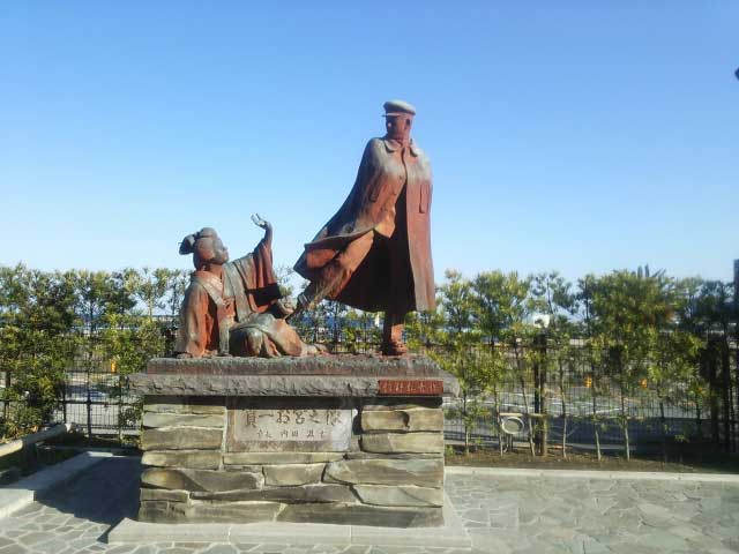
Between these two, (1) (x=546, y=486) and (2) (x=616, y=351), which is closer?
(1) (x=546, y=486)

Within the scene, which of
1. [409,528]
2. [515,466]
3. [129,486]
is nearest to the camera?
[409,528]

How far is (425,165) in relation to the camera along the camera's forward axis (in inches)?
182

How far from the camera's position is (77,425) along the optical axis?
8.17m

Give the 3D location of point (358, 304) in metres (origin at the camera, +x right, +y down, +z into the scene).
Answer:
(-0.09, 0.23, 4.96)

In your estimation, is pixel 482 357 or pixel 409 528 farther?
pixel 482 357

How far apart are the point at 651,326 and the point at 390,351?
4.50 metres

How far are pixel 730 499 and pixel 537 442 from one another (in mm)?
2767

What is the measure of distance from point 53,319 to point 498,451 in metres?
6.14

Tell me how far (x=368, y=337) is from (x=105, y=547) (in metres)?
4.32

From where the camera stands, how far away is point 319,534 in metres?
3.92

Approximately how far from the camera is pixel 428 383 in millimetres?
4145

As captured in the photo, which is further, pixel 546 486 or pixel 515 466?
pixel 515 466

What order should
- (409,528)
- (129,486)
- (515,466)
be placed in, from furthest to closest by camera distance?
(515,466) > (129,486) > (409,528)

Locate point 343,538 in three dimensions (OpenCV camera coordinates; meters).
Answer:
(-0.17, 1.75, 3.92)

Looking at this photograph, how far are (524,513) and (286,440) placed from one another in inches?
82.8

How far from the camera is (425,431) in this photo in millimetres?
4203

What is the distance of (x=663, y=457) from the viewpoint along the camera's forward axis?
297 inches

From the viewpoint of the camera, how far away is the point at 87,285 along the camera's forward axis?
7.88m

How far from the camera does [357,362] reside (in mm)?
4289

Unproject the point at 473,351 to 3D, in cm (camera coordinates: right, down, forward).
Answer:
(135, 96, 758)

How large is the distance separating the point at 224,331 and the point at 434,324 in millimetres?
3761

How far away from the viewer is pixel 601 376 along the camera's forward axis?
301 inches
